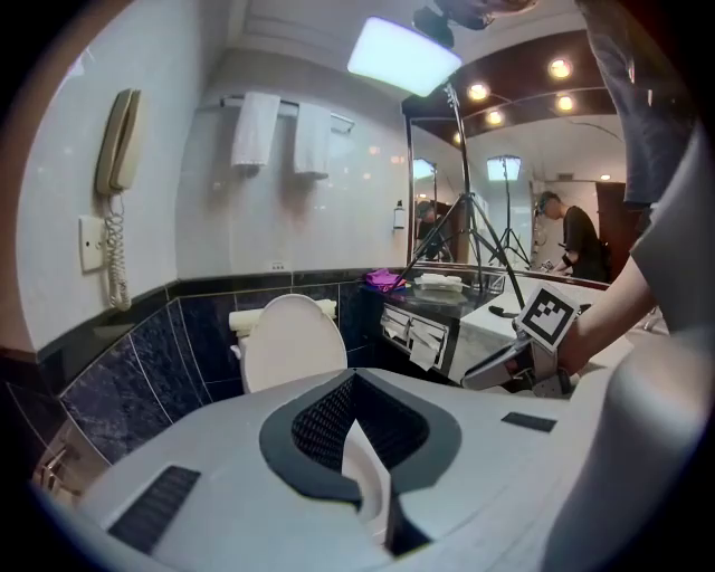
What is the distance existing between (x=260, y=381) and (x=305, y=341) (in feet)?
0.653

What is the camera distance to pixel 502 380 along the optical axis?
0.172 metres

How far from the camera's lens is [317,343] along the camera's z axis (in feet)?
1.873

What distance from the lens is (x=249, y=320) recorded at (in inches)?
22.26

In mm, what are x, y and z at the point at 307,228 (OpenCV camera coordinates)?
(-207, -239, 698)

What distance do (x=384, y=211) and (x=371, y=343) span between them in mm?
782

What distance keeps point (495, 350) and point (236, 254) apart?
0.908 m

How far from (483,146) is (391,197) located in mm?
1173

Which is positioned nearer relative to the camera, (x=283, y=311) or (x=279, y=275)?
(x=283, y=311)

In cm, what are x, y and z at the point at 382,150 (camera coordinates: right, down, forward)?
(15.5, -76.9, 81.9)

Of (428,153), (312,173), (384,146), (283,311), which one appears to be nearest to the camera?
(283,311)

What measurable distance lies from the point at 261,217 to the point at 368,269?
1.851 feet

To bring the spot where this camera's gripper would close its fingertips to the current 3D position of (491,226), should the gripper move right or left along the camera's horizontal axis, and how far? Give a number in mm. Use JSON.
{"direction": "right", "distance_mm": 442}

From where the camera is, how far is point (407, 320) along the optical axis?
2.081 feet

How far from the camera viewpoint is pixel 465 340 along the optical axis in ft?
1.450

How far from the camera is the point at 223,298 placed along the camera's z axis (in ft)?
1.851

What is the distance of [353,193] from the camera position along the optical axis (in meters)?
0.778

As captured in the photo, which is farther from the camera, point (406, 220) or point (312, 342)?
point (406, 220)

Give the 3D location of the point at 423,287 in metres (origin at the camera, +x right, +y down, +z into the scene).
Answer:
(0.356, 0.021, 0.846)

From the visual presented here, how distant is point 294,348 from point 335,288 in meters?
0.364

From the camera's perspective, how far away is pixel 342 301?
849 millimetres

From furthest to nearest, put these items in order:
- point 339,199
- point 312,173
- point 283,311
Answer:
point 339,199 > point 312,173 > point 283,311

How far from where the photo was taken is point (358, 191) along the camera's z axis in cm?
78.9

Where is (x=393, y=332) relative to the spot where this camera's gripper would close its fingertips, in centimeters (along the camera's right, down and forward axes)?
(14.7, 14.6, 55.5)

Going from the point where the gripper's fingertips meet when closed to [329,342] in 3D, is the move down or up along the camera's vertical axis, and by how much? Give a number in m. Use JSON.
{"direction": "down", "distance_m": 0.160}

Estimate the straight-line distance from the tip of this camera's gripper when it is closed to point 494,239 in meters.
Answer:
0.591

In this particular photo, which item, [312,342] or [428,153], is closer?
[312,342]
